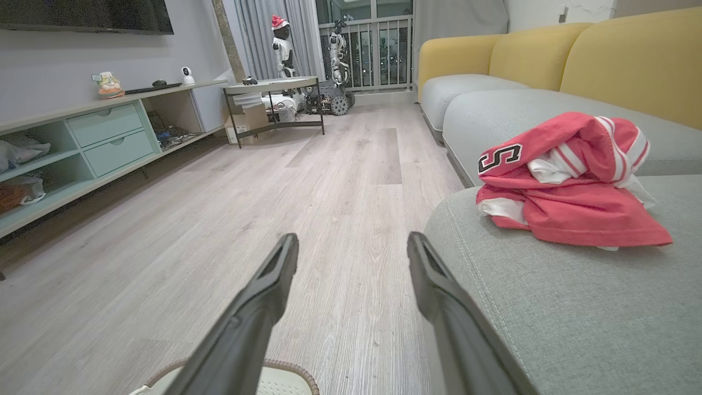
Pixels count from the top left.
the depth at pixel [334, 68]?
322 centimeters
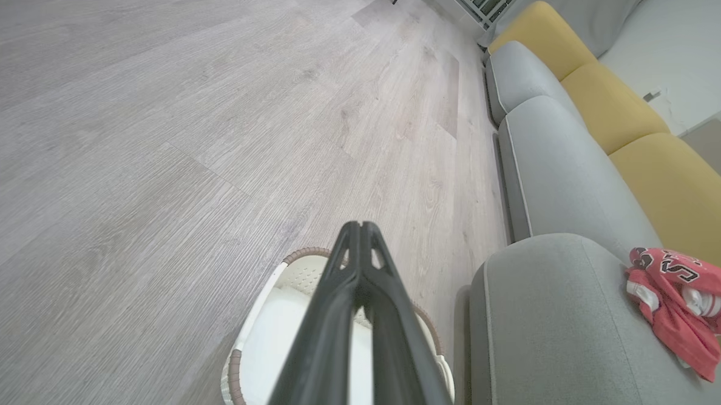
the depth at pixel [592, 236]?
84 centimeters
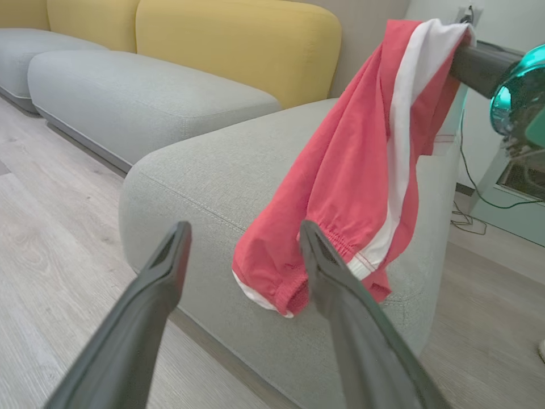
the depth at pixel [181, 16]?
133 centimeters
